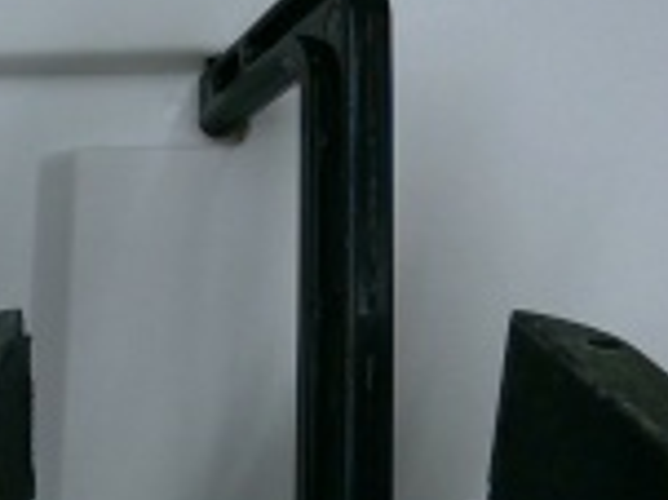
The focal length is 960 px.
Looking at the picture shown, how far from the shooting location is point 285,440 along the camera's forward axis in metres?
0.149

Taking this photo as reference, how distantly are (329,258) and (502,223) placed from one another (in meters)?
0.069

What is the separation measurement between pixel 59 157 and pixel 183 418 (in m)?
0.049

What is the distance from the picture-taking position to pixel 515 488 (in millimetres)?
99

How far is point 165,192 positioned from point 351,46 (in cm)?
6.9

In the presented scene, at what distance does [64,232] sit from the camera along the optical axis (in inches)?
6.17

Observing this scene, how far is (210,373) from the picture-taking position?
0.152m

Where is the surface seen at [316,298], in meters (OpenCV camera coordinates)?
(-0.002, 0.005, 0.094)

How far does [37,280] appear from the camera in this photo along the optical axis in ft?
0.509

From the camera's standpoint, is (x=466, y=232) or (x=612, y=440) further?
(x=466, y=232)

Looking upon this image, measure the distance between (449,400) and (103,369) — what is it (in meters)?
0.054

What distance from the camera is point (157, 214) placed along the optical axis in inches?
6.18

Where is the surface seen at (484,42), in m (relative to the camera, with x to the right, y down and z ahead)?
(0.024, -0.033, 0.165)

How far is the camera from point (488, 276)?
0.510ft

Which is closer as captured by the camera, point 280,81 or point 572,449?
point 572,449

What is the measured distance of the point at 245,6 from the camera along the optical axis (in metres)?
0.164

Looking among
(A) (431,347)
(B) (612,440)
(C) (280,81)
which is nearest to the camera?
(B) (612,440)

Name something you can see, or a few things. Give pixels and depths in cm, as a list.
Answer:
- handle (342, 338): 9.2 cm
